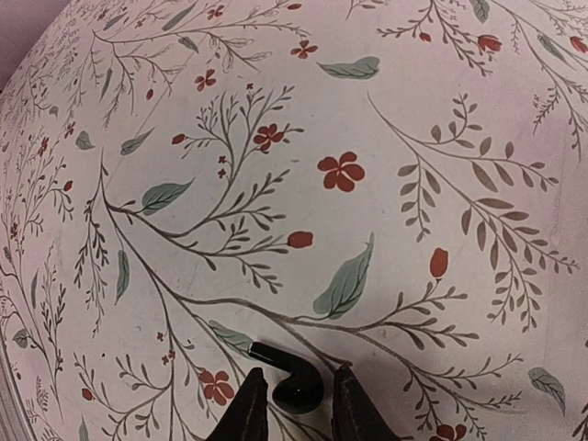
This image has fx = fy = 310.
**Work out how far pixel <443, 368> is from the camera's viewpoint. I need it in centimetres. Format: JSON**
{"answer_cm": 8.6}

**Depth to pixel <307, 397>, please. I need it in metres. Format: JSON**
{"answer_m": 0.094}

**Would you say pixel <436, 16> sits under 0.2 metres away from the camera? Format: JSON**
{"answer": true}

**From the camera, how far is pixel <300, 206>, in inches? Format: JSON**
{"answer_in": 4.6}

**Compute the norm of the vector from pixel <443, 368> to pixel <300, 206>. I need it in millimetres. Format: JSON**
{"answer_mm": 76}

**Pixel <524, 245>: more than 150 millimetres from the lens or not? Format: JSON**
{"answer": false}

